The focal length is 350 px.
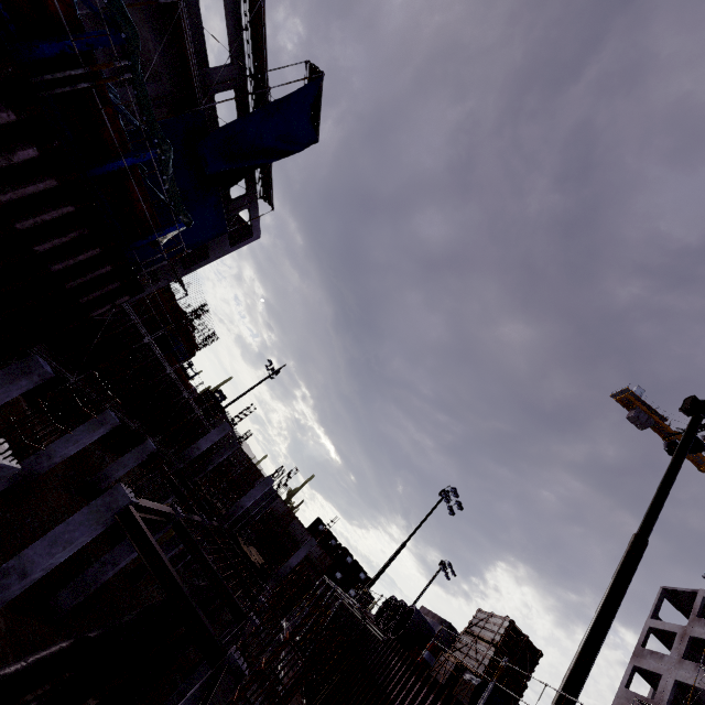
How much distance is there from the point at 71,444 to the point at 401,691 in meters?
14.7

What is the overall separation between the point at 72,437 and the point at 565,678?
692 inches

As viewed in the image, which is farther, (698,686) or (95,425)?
(698,686)

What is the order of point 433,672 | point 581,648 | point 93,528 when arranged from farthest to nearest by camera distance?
point 433,672, point 93,528, point 581,648

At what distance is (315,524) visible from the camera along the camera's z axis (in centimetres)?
5641

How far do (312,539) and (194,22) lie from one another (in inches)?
1339

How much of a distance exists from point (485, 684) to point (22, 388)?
1569cm

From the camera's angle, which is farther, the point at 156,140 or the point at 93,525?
the point at 93,525

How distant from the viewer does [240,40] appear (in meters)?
18.1

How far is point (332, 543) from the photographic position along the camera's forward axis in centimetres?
5553

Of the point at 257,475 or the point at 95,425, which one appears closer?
the point at 95,425

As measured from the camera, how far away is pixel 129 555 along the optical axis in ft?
41.8

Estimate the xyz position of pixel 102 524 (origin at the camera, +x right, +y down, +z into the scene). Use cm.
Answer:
(-643, 444, 908)

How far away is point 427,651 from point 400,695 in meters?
2.35

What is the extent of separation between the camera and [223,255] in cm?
2817

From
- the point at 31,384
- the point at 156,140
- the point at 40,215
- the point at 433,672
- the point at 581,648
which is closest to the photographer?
the point at 40,215

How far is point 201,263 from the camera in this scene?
27.2 m

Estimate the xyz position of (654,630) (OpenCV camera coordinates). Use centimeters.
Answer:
(2943, 2707, 3431)

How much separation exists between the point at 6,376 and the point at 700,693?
46.3 meters

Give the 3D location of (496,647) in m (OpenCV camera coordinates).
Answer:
(4.23, 8.68, 10.38)

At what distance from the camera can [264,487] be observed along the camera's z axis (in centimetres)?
2370

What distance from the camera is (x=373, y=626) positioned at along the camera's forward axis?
14.9m

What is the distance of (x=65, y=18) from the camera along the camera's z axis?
5.04m
